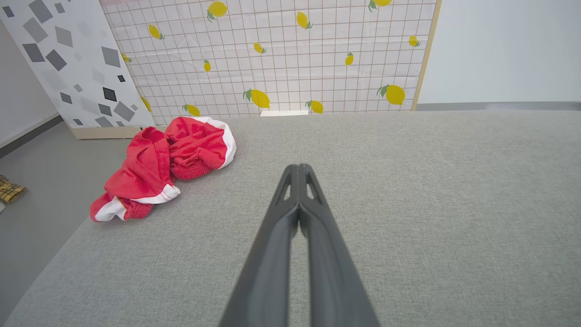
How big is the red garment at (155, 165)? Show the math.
Real size ≈ 21.4 cm
Endpoints: (91, 206), (224, 123)
Size in the image = √((224 - 91)² + (206 - 123)²) = 157 px
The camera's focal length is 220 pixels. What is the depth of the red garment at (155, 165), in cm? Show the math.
Depth = focal length × real size / size in the image = 220 × 21.4 / 157 = 30.0 cm
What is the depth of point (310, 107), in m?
0.991
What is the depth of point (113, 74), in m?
0.960
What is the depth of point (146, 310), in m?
0.203
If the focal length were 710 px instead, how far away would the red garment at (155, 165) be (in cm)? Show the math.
Depth = focal length × real size / size in the image = 710 × 21.4 / 157 = 96.8 cm
